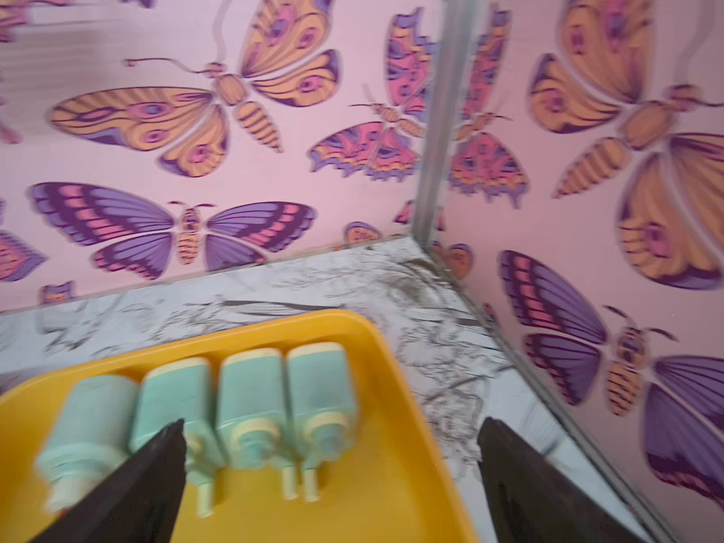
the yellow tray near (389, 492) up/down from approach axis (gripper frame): 190 millimeters down
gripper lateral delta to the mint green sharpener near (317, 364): 15 millimeters to the left
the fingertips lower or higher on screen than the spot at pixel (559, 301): lower
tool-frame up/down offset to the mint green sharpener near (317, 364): 101 millimeters down
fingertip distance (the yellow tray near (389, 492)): 216 millimeters
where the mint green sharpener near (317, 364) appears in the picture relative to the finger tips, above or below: above
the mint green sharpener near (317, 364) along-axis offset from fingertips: 139 millimeters
